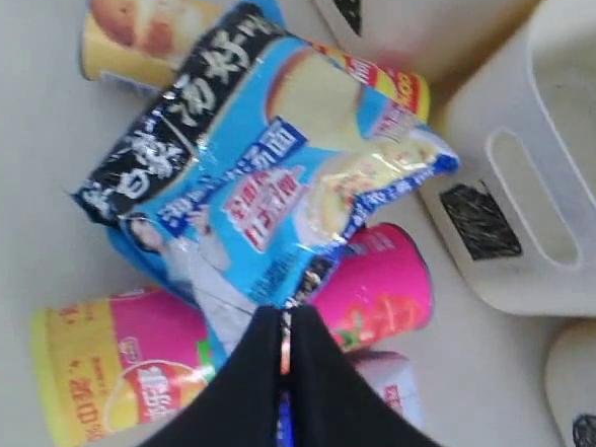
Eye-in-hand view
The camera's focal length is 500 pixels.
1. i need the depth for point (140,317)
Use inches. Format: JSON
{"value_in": 9.8}
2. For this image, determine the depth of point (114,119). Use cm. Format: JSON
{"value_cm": 33.1}
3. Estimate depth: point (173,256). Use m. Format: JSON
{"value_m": 0.236}
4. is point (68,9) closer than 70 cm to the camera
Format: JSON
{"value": true}
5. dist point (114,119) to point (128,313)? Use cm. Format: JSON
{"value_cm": 14.5}
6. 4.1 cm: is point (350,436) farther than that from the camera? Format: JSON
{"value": true}
